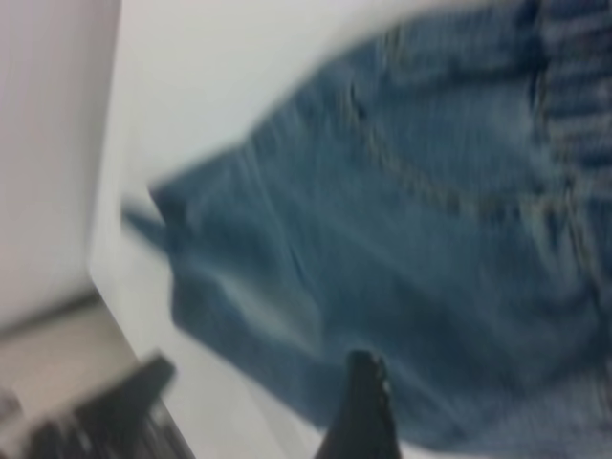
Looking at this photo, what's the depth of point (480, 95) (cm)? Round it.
21 cm
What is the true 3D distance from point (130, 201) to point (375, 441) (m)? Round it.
0.54 m
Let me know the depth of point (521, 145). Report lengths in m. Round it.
0.20 m
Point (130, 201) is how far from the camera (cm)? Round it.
59 cm
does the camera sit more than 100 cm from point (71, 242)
no
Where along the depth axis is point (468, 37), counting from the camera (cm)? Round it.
20 cm
